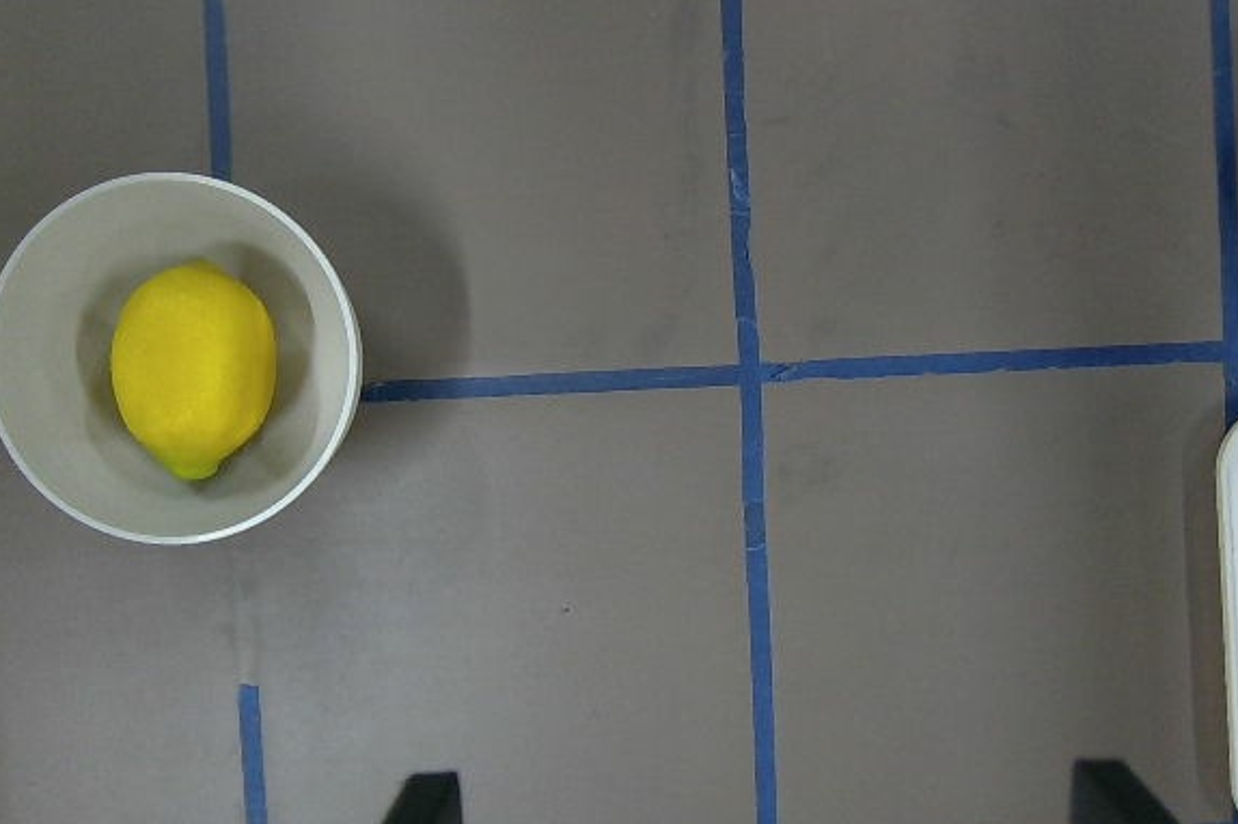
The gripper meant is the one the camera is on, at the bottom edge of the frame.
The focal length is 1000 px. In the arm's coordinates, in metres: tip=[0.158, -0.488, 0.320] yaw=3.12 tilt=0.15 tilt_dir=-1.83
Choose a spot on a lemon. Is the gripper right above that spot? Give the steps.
Lemon: pixel (193, 367)
Going straight down, the gripper lands at: (692, 568)
Offset right in the image: about -0.207 m
Offset up in the image: about 0.095 m
Image right, in the arm's axes = (cos(yaw), sin(yaw)) = (cos(3.12), sin(3.12)) = (-1.000, 0.022)
Image up, in the arm's axes = (-sin(yaw), cos(yaw)) = (-0.022, -1.000)
Move = offset right * image right + offset up * image up = -0.207 * (-1.000, 0.022) + 0.095 * (-0.022, -1.000) = (0.205, -0.100) m
Goal = tip + move = (0.158, -0.488) + (0.205, -0.100) = (0.363, -0.588) m
Distance to move = sqrt(0.205^2 + (-0.100)^2) = 0.228 m
Lined up (within 0.02 m)? 0.228 >= 0.02, so no
